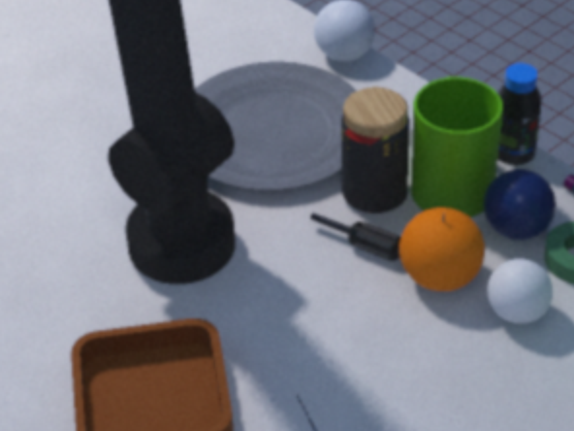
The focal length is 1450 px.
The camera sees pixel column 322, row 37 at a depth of 1.56 meters.
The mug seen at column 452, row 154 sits 1.36 meters from the camera.
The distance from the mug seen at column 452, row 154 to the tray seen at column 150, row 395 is 0.36 meters.
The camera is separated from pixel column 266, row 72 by 1.56 meters.
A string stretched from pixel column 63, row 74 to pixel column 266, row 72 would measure 0.23 meters.
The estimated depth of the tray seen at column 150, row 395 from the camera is 1.27 meters.
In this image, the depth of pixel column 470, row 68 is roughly 2.67 meters.
